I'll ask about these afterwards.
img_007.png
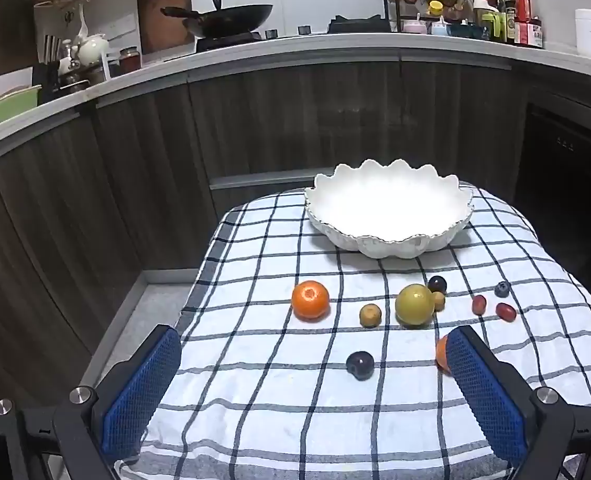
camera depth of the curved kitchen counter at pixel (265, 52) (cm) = 72
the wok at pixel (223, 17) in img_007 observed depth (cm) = 83
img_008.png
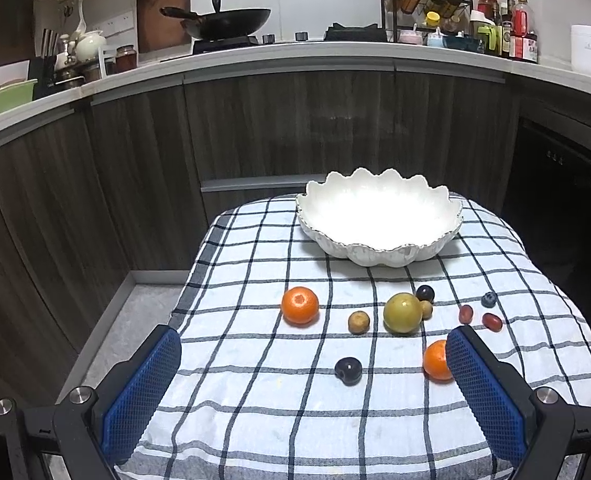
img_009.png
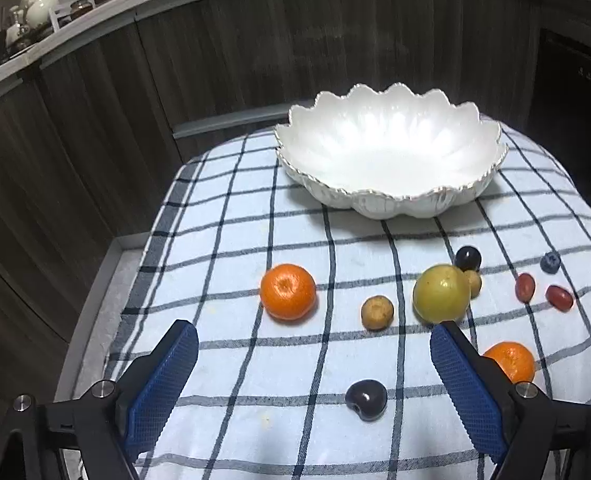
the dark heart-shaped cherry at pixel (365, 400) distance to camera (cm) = 19
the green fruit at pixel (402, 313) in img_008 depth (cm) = 35
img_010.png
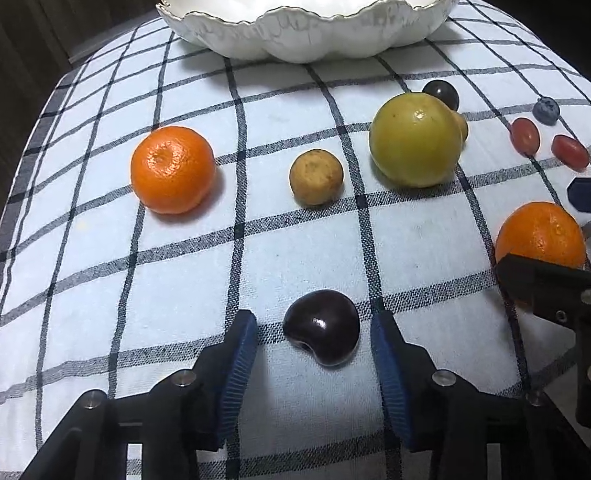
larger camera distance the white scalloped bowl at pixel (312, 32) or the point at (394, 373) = white scalloped bowl at pixel (312, 32)
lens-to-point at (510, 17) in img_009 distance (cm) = 52
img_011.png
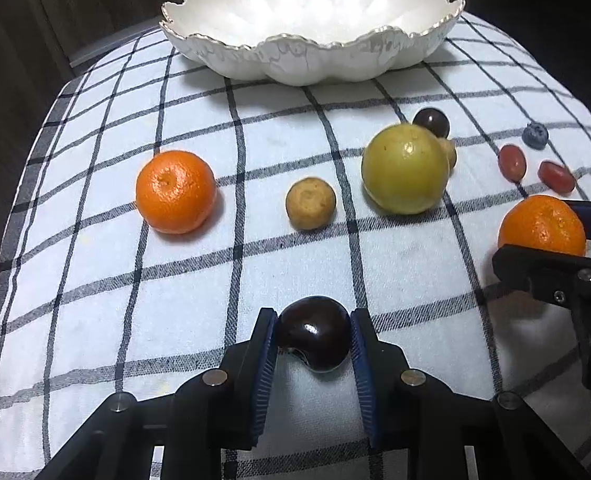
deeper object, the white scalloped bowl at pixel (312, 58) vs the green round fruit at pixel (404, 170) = white scalloped bowl
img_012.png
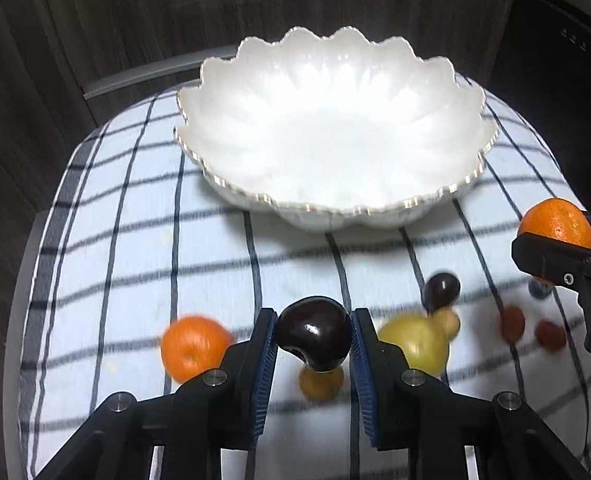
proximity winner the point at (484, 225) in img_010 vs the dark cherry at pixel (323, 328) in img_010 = dark cherry at pixel (323, 328) in img_010
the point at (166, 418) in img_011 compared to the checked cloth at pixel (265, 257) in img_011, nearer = point at (166, 418) in img_011
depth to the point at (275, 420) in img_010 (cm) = 11
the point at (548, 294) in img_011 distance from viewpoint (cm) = 9
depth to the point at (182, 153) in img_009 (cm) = 82
